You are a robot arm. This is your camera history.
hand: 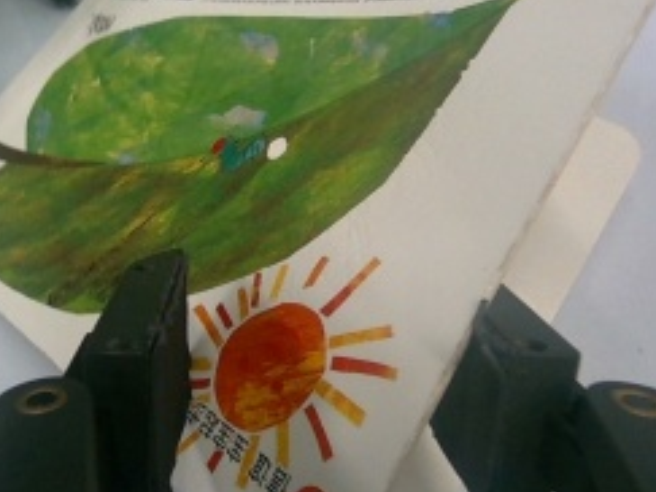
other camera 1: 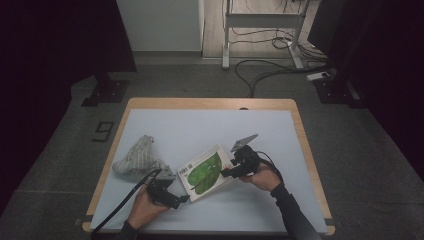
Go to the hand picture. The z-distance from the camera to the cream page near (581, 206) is 16.6 cm.
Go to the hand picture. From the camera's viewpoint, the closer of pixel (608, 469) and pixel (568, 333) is pixel (608, 469).
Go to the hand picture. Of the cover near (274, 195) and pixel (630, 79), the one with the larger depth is pixel (630, 79).
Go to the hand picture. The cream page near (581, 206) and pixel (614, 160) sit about 1.7 cm from each other.
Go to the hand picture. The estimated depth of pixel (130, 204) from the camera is 16.2 cm.
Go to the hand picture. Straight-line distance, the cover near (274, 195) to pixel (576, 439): 7.8 cm.
